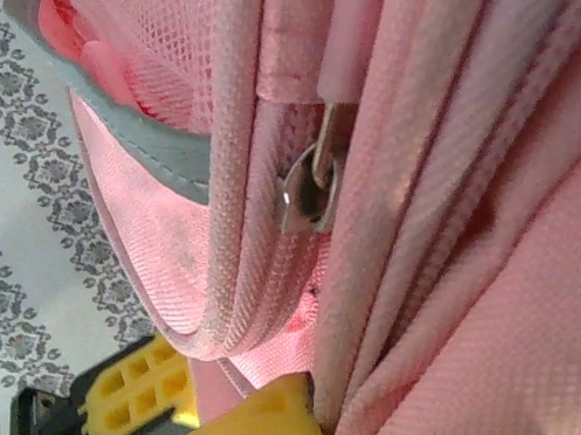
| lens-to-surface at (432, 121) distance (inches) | 2 |
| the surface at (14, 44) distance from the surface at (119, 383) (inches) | 24 |
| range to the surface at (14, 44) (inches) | 28 |
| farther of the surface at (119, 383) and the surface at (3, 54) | surface at (3, 54) |
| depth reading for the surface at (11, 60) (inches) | 28 |
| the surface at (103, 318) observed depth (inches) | 29 |
